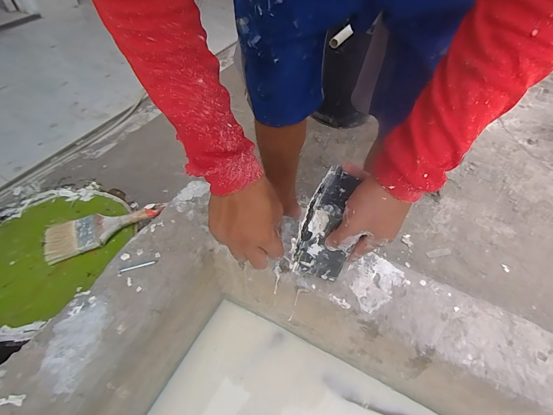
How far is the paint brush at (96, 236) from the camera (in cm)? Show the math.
Edge pixels: (43, 249), (164, 205)
Physical span across the view ~ 23.4 cm
Apparent span = sqrt((164 - 43)**2 + (249 - 205)**2) = 129 px
Focal length ~ 300 px
Distance from the camera = focal length * physical span / apparent span = 300 * 23.4 / 129 = 54.4 cm
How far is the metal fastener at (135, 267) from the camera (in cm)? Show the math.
Edge pixels: (118, 271), (156, 261)
Physical span across the view ~ 5.5 cm
Apparent span = sqrt((156 - 118)**2 + (271 - 261)**2) = 39 px
Distance from the camera = focal length * physical span / apparent span = 300 * 5.5 / 39 = 42.3 cm
